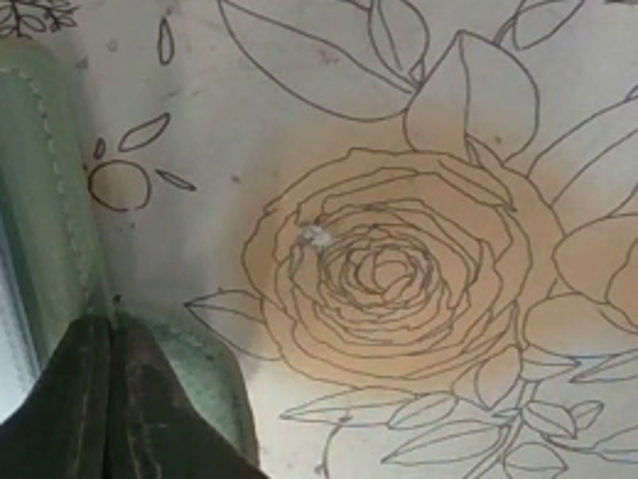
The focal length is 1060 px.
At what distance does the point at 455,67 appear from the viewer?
0.126m

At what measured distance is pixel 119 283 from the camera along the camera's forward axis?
146mm

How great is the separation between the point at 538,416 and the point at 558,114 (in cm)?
4.9

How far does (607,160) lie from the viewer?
0.441ft

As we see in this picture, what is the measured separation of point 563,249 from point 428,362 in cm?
2.5

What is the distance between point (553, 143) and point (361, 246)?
27mm

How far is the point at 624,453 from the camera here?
16.4cm

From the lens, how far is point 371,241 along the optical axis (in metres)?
0.141

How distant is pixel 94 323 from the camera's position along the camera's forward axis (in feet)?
0.459

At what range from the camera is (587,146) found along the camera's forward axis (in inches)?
5.24

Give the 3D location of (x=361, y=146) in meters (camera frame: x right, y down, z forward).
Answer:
(0.005, -0.011, 0.133)

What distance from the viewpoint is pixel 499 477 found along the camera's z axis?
16.8 cm

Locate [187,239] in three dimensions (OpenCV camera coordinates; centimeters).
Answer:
(-1.8, 0.0, 14.1)

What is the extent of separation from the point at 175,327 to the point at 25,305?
0.073ft

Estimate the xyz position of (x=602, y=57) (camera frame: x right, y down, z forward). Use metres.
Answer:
(0.031, -0.020, 0.126)

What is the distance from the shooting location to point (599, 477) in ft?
0.550
